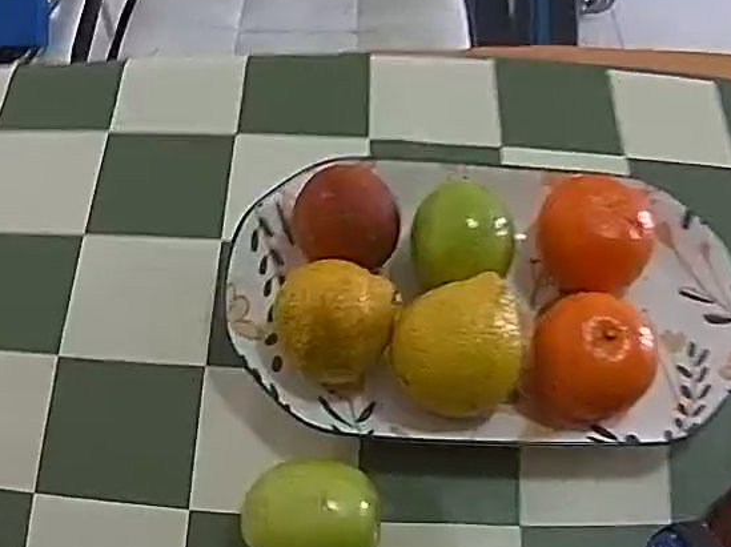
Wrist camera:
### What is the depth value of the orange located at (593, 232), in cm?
39.0

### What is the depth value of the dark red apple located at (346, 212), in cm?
39.3

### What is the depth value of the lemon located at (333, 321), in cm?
36.2

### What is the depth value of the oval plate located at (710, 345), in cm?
39.7

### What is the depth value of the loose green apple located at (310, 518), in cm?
33.0

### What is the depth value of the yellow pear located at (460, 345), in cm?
35.1

